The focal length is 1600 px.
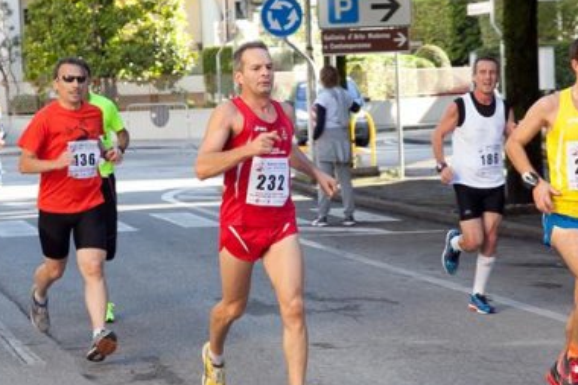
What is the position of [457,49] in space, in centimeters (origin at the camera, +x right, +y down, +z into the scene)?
(640, -544, 6128)

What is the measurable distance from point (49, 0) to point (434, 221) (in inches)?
1445

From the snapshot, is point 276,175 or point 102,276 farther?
point 102,276

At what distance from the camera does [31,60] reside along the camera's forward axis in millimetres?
54827

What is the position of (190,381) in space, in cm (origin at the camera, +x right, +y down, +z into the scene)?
(-56, 107, 910)

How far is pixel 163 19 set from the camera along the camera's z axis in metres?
54.1

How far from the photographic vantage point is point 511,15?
19.0 metres

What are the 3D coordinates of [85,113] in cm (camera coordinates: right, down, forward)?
(-128, -50, 1014)

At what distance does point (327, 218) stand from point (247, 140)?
11.7 m

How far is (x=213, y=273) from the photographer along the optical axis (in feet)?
46.9

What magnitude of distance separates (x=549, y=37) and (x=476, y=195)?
1484 inches

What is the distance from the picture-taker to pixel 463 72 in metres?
52.3

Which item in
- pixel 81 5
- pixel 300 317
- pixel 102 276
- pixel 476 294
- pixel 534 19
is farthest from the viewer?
pixel 81 5

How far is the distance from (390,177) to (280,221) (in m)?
18.0

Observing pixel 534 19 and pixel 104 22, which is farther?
pixel 104 22

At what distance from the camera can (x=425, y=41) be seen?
6250 centimetres

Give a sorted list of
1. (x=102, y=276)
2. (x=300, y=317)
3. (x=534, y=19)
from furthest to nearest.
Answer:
(x=534, y=19), (x=102, y=276), (x=300, y=317)

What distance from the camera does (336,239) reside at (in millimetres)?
17171

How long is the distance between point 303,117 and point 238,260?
1143 inches

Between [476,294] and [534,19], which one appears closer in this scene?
[476,294]

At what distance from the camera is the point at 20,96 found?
57.2m

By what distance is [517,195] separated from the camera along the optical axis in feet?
62.0

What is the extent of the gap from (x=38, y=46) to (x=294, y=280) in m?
47.4
